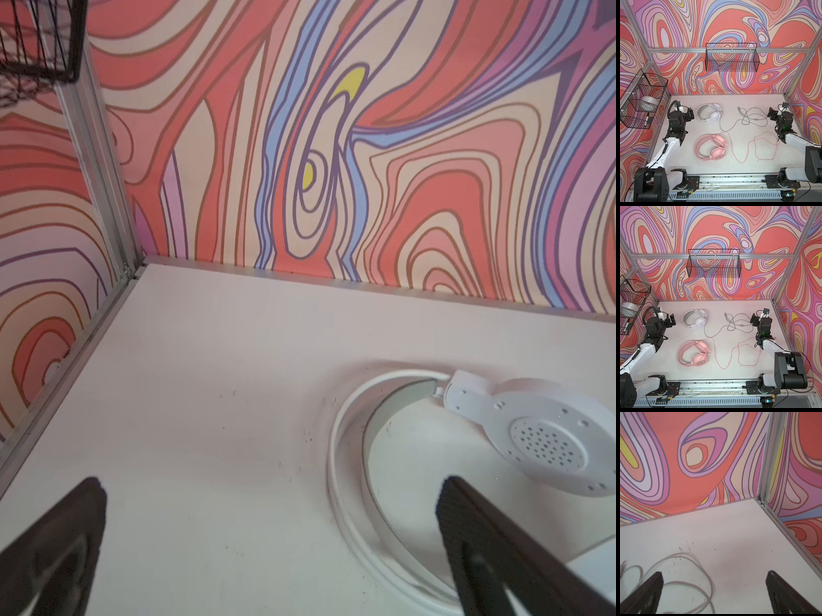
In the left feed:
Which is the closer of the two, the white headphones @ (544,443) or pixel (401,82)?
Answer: The white headphones @ (544,443)
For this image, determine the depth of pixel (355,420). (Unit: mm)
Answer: 359mm
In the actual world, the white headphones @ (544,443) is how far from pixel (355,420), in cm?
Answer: 15.4cm
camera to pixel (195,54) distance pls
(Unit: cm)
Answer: 36.7cm
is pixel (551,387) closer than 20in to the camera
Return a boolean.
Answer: True
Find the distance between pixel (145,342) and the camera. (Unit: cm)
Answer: 39.2cm
